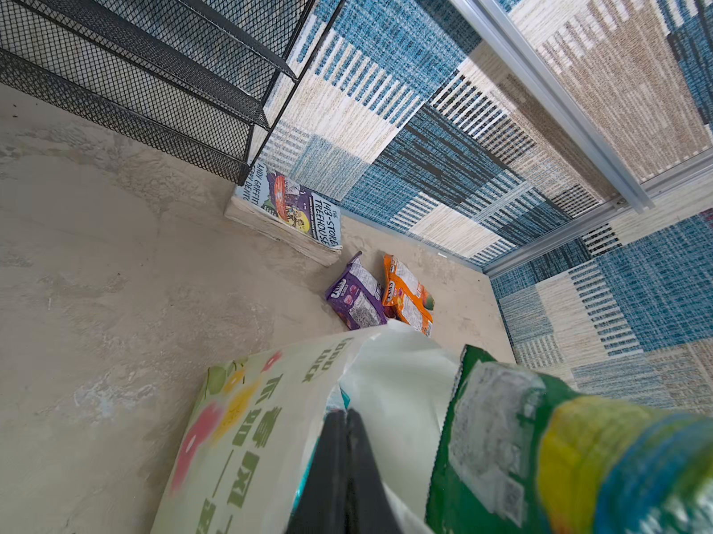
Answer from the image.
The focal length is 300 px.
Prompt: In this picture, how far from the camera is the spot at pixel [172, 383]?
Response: Approximately 12.9 in.

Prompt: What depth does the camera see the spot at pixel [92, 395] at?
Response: Approximately 11.2 in.

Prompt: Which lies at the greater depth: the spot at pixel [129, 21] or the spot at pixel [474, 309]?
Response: The spot at pixel [474, 309].

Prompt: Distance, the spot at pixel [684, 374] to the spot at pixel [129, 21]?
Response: Approximately 41.6 in.

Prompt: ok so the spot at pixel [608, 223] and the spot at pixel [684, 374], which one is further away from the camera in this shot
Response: The spot at pixel [608, 223].

